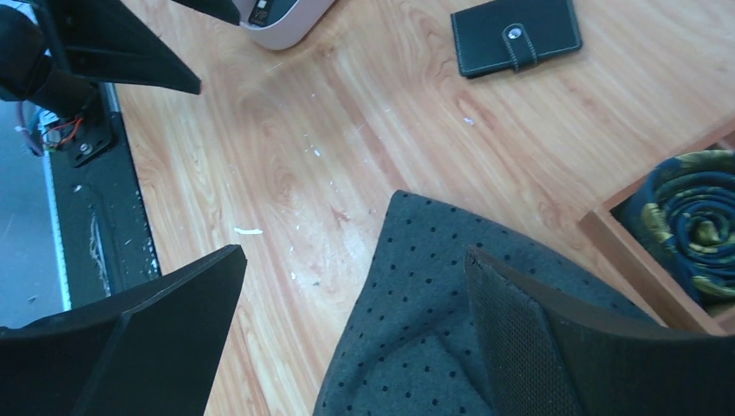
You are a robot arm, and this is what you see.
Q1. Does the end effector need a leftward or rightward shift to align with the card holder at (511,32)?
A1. Pretty sure it's right.

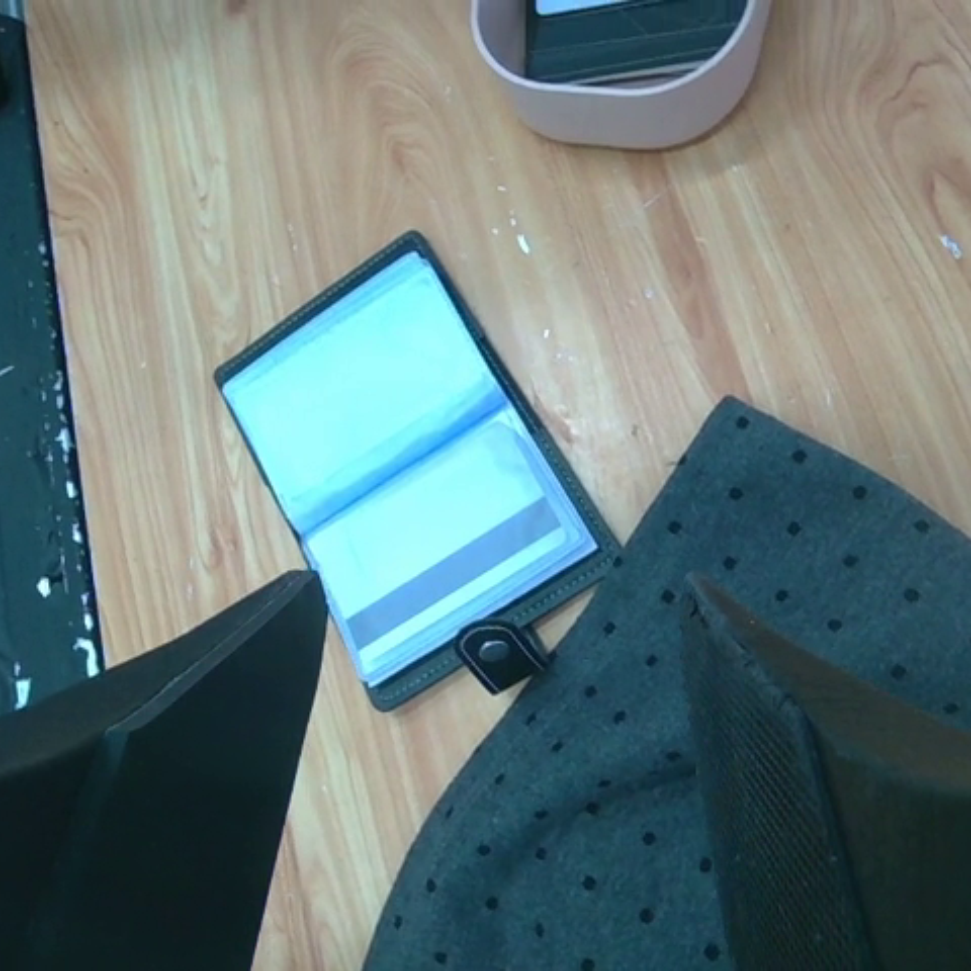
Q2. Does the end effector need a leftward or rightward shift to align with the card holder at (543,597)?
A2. Pretty sure it's right.

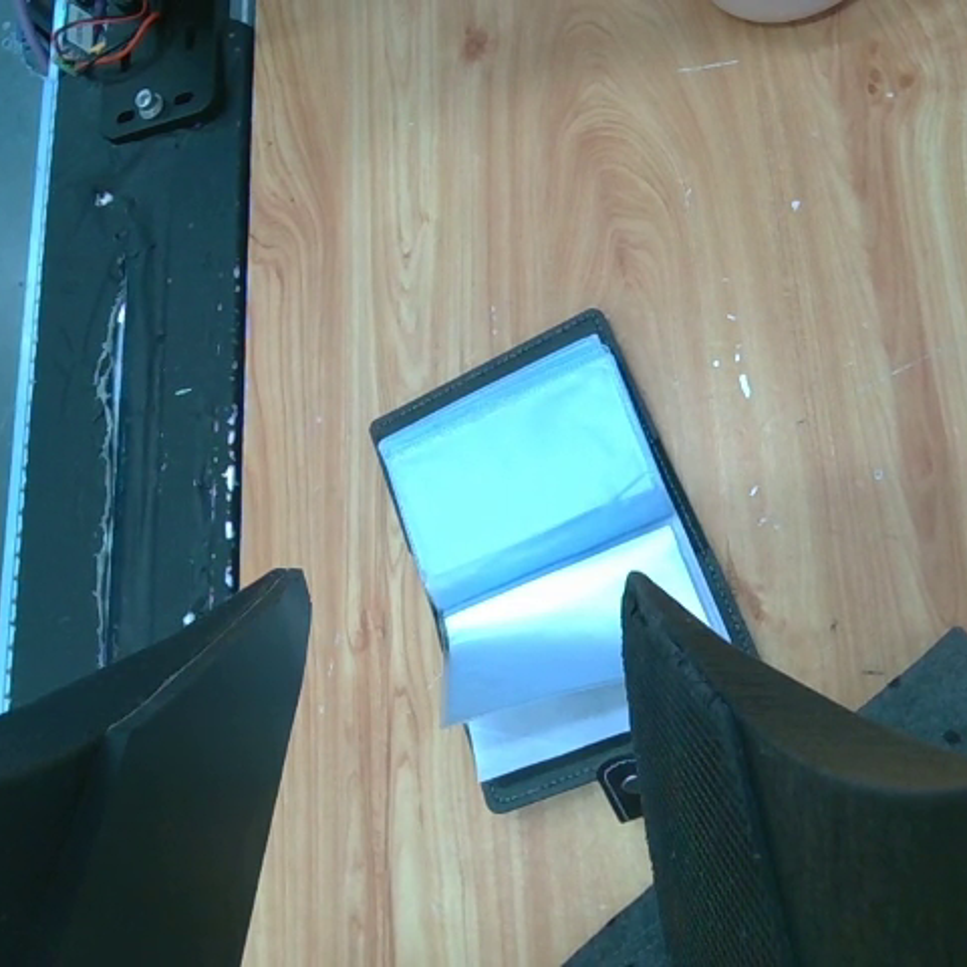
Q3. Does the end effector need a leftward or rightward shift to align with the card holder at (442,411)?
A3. Pretty sure it's left.

